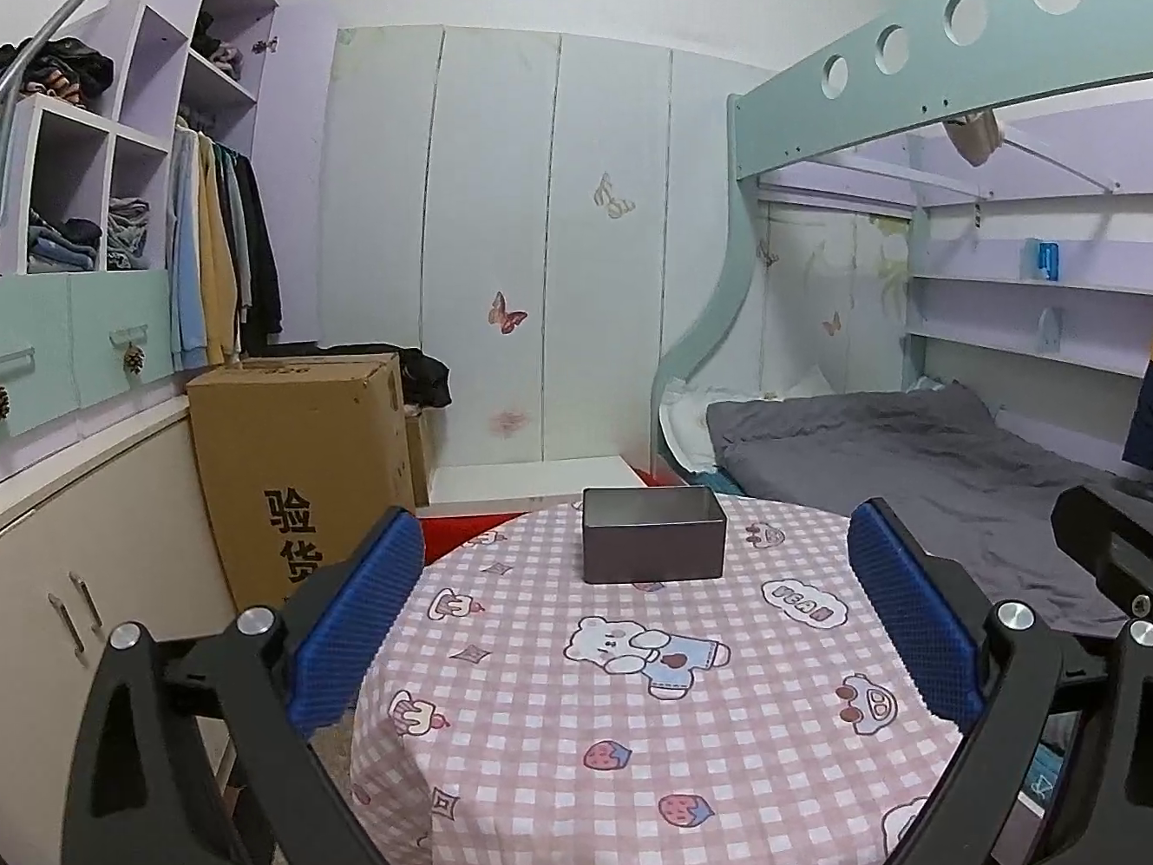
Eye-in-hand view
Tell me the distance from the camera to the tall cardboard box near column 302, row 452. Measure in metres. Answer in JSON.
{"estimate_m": 0.883}
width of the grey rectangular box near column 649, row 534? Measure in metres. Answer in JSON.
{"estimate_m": 0.139}
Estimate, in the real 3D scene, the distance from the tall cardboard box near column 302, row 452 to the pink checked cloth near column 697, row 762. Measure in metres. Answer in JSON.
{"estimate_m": 0.923}
